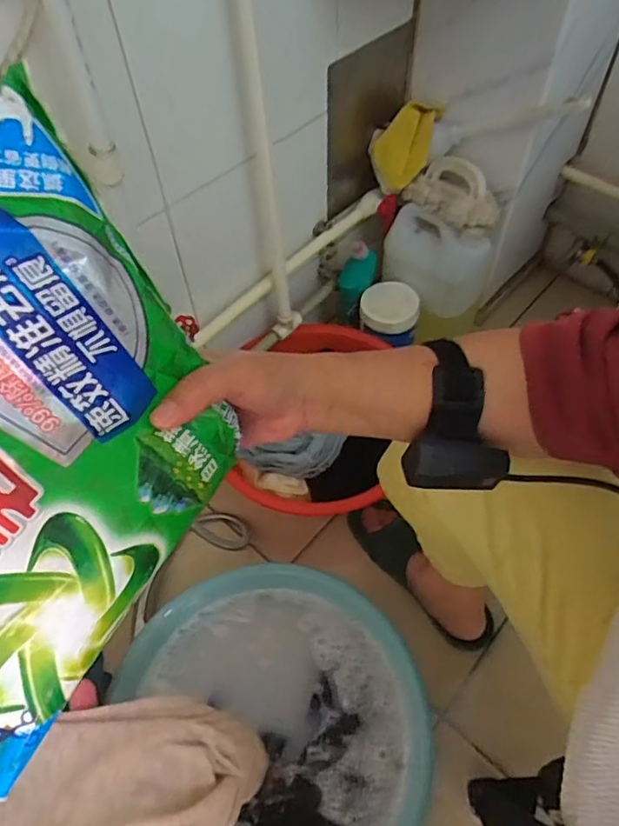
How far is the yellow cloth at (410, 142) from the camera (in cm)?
92.7
